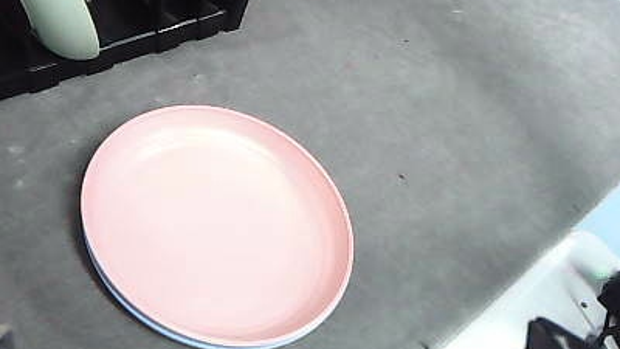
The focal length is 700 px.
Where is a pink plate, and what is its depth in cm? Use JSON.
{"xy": [217, 227], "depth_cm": 52.6}
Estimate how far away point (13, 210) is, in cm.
49.2
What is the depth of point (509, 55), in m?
0.79
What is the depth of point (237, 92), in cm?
62.8
